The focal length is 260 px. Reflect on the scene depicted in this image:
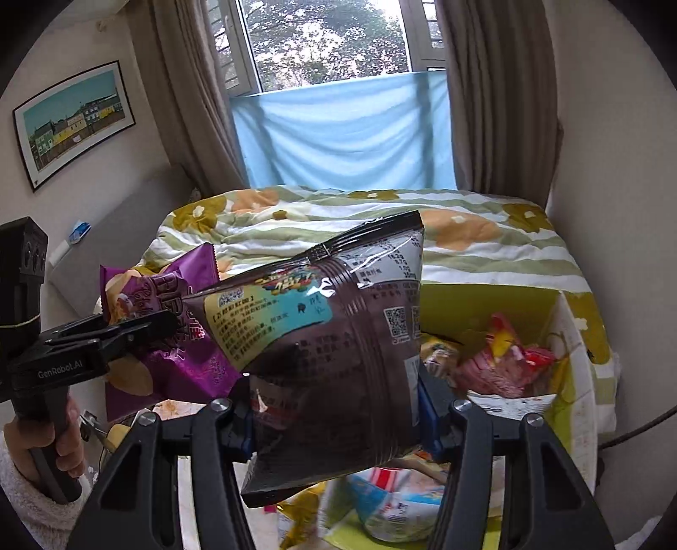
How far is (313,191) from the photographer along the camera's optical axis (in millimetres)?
1220

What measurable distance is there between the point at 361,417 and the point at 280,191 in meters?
1.257

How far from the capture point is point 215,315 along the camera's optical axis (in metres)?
0.085

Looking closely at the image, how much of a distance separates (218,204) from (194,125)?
0.519 metres

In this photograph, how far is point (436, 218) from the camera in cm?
80.9

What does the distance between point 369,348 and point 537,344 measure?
340 mm

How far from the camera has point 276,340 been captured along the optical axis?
7.6 cm

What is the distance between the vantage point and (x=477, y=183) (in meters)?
1.035

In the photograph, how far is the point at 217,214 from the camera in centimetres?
107.6

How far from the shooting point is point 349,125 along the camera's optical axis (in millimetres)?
1138

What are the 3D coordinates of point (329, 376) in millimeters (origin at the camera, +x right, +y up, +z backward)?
(-2, -27, -76)

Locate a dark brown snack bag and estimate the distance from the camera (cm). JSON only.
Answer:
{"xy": [338, 360], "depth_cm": 7.6}

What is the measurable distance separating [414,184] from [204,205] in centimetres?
109.6

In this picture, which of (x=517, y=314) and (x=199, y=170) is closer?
(x=517, y=314)

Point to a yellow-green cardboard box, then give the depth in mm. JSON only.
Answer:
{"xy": [486, 304], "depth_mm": 281}

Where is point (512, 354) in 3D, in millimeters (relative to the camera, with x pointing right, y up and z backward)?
(202, -77, -242)

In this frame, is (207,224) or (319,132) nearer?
(207,224)

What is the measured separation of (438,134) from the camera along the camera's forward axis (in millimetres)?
1063

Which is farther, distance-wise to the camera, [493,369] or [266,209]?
[266,209]
